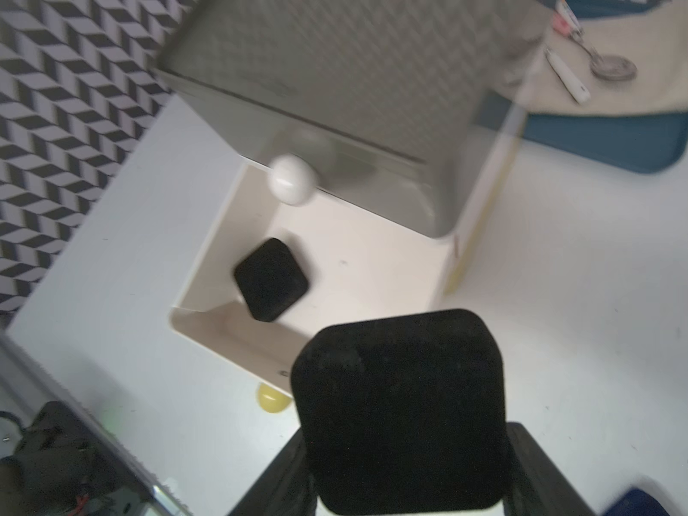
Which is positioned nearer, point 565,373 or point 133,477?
point 565,373

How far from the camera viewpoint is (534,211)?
0.994ft

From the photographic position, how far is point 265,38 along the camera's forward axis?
175mm

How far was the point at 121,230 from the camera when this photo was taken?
1.650ft

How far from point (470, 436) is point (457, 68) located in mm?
136

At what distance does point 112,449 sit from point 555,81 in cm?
67.6

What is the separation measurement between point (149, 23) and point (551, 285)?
2.439 ft

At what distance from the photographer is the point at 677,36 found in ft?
0.92

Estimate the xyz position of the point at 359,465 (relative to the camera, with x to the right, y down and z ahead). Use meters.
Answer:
(0.004, 0.047, 0.069)

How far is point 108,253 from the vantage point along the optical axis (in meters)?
0.49

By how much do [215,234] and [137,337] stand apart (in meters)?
0.25

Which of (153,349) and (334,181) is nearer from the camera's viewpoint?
(334,181)

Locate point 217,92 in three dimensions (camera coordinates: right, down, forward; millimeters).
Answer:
(-66, -83, 173)

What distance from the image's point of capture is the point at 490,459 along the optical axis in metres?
0.06

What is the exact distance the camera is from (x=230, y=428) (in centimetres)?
34.5

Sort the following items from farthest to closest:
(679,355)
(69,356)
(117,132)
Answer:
(117,132) → (69,356) → (679,355)

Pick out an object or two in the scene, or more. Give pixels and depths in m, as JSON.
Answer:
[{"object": "silver spoon", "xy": [611, 69], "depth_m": 0.302}]

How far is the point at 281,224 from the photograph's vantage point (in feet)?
0.98
